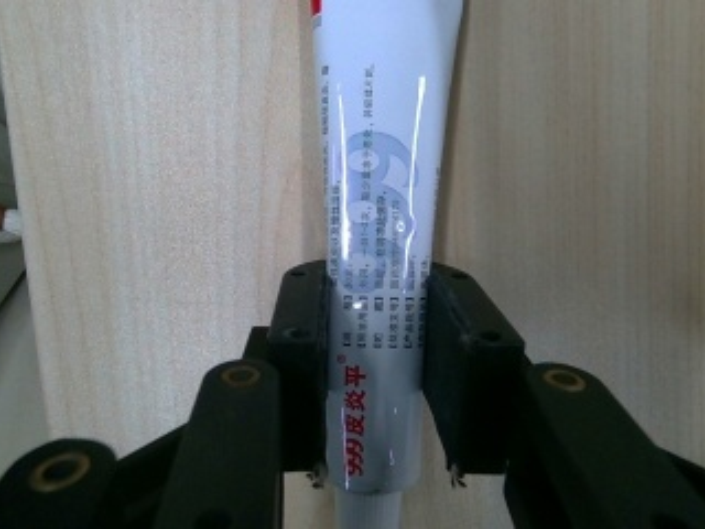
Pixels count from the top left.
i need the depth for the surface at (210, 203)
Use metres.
Close to 0.111 metres.
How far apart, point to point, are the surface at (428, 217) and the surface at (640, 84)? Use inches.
That's roughly 2.6 inches.
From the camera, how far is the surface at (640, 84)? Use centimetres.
Close to 11.1 centimetres.
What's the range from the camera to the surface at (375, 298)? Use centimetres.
Roughly 8.0 centimetres.
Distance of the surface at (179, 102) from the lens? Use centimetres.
Roughly 10.8 centimetres from the viewpoint.
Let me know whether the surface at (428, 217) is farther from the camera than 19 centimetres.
no
